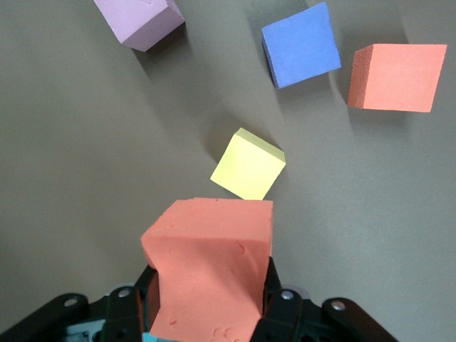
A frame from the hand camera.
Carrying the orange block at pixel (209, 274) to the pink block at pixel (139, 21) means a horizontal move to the left in the frame.
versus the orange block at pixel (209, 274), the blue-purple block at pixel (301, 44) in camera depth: farther
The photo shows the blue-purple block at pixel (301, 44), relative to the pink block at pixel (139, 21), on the right.
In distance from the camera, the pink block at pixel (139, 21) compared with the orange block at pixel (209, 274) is farther.
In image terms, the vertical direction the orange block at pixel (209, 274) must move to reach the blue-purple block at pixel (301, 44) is up.
